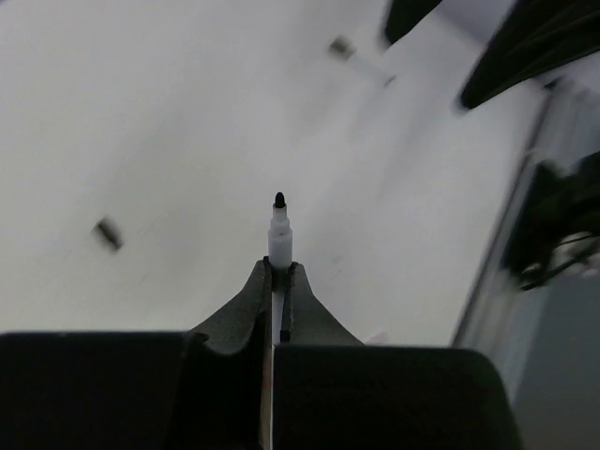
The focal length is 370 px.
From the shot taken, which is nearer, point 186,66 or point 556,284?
point 186,66

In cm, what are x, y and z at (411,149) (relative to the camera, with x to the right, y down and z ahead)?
(15.7, -10.9, 51.1)

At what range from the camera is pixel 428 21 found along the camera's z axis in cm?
57.8

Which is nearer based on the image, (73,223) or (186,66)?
(73,223)

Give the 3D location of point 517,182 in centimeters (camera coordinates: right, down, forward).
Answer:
(32.5, -6.7, 54.2)

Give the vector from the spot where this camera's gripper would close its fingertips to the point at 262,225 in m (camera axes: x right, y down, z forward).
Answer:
(-0.038, -0.020, 0.286)

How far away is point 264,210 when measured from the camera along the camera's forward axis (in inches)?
17.35

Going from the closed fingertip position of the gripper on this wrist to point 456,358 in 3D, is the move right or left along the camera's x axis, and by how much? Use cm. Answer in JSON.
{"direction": "right", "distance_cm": 2.0}

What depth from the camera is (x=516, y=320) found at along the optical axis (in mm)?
481

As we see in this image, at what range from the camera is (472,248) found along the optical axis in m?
0.50

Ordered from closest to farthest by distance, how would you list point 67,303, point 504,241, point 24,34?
point 67,303, point 24,34, point 504,241

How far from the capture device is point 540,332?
1.596 ft

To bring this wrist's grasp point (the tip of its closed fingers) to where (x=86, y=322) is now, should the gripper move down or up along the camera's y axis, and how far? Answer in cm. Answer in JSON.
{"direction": "down", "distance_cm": 7.9}

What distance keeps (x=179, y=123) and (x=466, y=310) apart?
0.43 metres

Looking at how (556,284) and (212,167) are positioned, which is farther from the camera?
(556,284)

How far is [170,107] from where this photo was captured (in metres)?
0.44

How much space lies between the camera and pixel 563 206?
0.48 meters

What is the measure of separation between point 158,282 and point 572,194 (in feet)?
1.73

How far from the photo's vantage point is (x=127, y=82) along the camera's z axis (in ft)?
1.44

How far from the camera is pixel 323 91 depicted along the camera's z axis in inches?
19.70

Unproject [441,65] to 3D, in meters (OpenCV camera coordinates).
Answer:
(0.219, -0.250, 0.561)

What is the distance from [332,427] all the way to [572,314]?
0.62 metres

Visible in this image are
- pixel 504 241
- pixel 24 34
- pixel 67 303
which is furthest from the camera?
pixel 504 241

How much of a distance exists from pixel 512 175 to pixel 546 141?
0.09m

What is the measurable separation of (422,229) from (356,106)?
19.0cm

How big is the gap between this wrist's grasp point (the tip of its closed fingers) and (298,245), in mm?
291

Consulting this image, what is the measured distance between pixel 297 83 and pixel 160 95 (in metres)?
0.18
